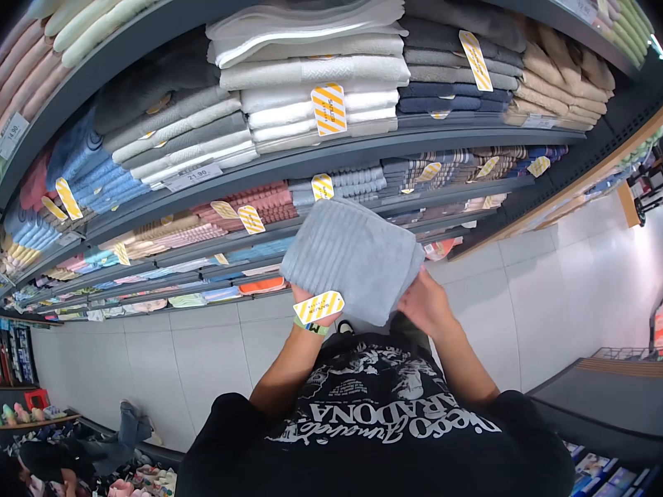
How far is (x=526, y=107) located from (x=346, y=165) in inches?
14.24

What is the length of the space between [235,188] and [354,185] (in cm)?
22.4

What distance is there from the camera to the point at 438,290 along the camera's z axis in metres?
0.398

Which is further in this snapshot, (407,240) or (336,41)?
(407,240)

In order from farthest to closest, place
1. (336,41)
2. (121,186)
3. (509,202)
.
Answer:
1. (509,202)
2. (121,186)
3. (336,41)

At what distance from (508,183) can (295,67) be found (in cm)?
66.2

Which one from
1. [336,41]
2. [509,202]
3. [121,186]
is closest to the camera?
[336,41]

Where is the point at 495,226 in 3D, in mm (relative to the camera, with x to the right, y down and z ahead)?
(669, -93, 881)

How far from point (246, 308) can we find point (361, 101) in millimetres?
1387

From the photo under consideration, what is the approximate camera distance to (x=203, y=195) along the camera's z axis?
401 mm

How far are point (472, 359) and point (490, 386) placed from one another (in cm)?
6.7

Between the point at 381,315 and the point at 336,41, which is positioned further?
the point at 381,315

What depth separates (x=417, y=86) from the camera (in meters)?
0.274

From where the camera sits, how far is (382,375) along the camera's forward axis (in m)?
0.361

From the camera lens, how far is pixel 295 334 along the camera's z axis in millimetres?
431

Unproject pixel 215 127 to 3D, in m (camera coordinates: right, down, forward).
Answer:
(-0.147, -0.154, 0.273)

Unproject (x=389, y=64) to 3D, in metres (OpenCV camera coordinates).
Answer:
(0.063, -0.204, 0.222)

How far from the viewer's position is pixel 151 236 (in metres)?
0.481

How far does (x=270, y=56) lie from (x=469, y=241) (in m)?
1.230

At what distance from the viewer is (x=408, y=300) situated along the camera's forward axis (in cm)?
46.2

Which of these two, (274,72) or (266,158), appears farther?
(266,158)

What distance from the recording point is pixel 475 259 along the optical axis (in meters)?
1.406

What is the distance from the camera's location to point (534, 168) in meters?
0.488
